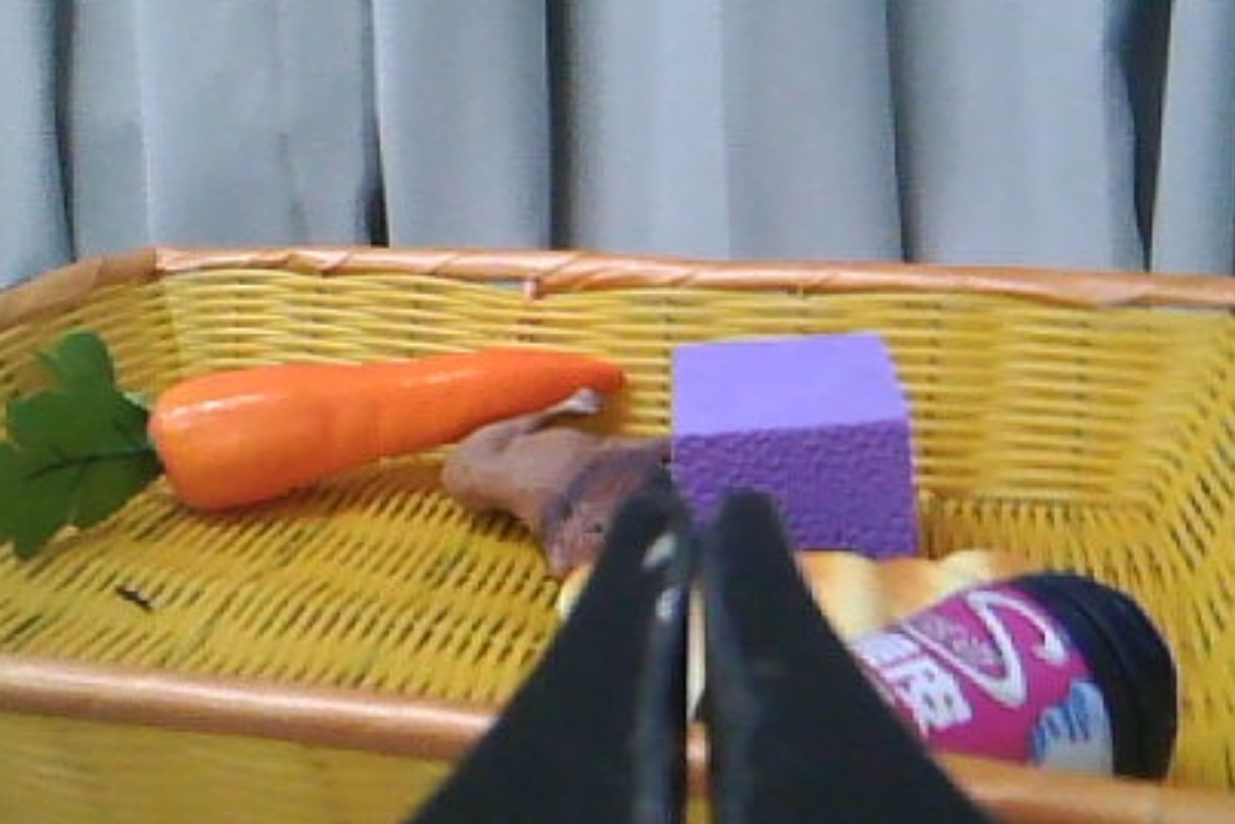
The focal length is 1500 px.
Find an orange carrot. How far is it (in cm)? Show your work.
Location: (246, 436)
Opposite edges: (156, 454), (590, 358)
Size in the image = √((590 − 156)² + (454 − 358)²) = 444 px
Real size ≈ 13.1 cm
Depth = focal length × real size / size in the image = 1500 × 13.1 / 444 = 44.3 cm
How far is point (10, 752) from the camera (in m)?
0.251
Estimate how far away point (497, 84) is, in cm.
67.2
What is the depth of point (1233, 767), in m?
0.312
